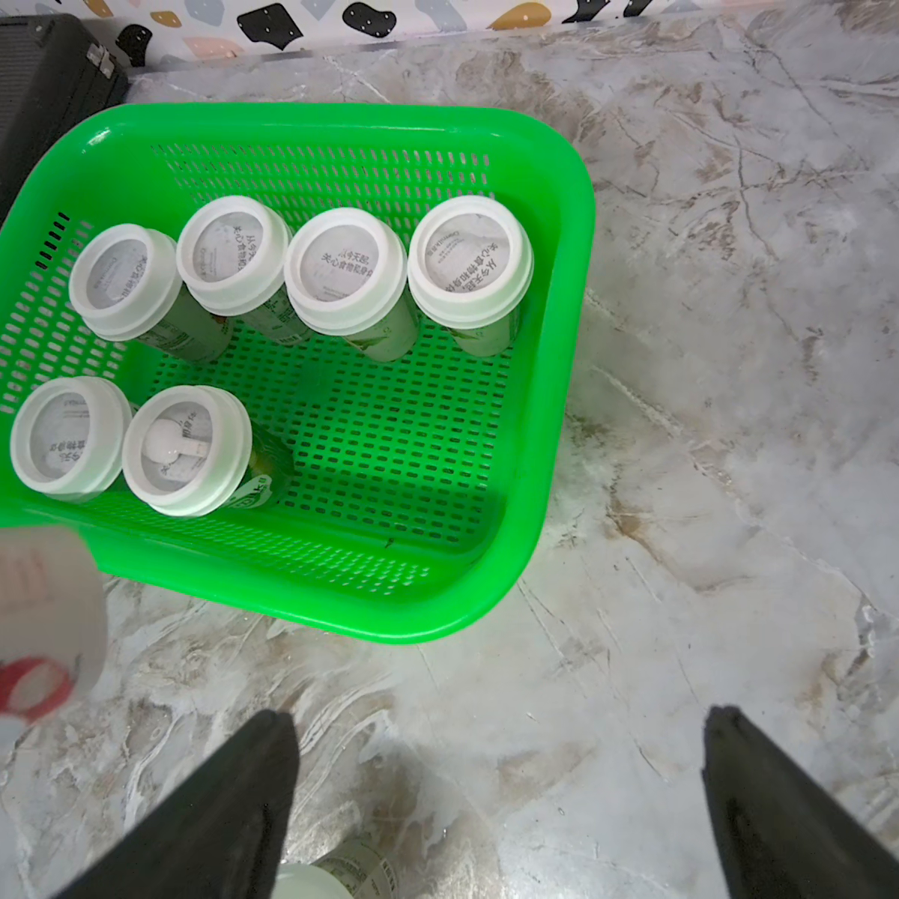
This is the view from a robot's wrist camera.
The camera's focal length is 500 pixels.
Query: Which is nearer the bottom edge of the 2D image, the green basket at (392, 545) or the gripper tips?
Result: The gripper tips.
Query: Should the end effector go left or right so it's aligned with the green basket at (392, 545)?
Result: Left.
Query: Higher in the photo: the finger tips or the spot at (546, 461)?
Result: The spot at (546, 461).
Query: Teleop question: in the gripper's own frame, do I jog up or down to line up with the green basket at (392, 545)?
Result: Down.
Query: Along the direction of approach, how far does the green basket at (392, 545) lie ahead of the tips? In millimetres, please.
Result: 200 millimetres.
